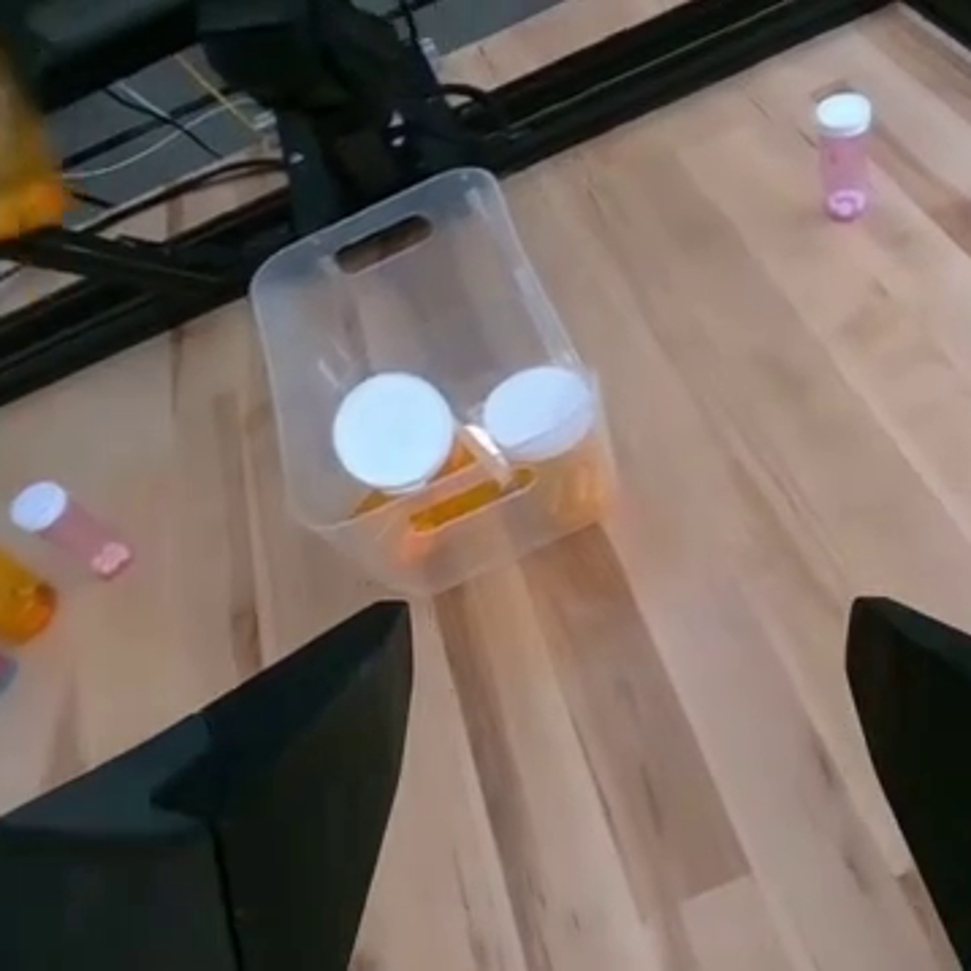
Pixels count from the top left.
[request] Looking at the picture, what's the actual width of the white cap at x=391, y=416?
1: 6.3 cm
2: 3.2 cm
3: 4.5 cm
4: 2.2 cm
[reply] 3
